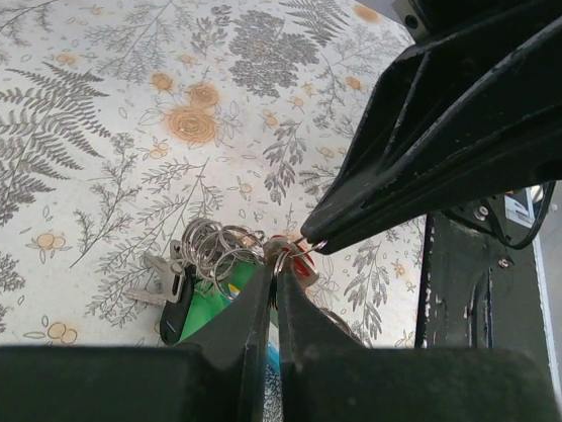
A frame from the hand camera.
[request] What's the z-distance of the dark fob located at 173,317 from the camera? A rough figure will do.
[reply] 0.24 metres
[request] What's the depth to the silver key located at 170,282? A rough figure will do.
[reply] 0.24 metres
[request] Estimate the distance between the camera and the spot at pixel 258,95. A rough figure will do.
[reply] 0.39 metres
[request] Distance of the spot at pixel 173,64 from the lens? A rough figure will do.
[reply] 0.38 metres
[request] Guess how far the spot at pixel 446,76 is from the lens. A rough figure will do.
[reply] 0.14 metres
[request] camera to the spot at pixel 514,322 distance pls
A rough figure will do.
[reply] 0.33 metres
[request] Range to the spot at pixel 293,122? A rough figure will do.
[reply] 0.39 metres
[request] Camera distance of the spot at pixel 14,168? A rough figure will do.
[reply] 0.27 metres
